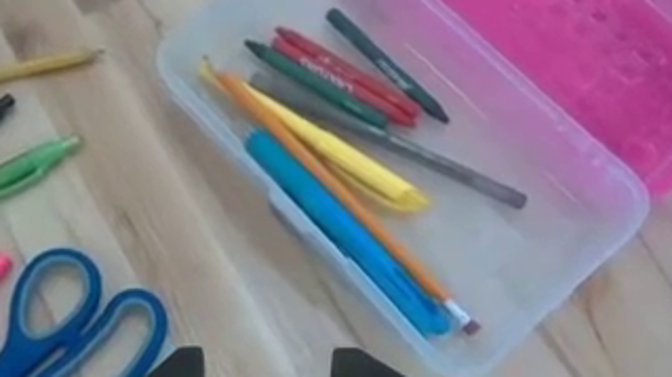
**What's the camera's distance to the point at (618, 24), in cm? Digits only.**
42.8

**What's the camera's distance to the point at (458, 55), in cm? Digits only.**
37.5

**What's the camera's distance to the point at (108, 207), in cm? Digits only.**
32.9

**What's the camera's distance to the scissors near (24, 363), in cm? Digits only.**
28.2

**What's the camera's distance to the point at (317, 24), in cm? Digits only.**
39.3

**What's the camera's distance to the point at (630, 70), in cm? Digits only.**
41.6

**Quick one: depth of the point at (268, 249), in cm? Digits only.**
33.7

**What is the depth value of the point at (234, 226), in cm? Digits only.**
33.8

